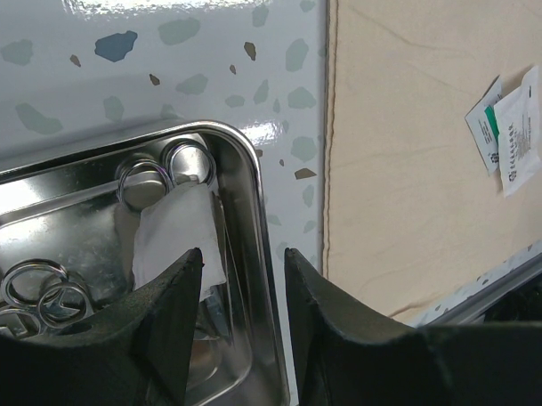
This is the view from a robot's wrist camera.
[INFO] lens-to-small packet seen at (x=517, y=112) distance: 32.0 centimetres
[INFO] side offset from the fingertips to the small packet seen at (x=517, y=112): right 24.7 centimetres
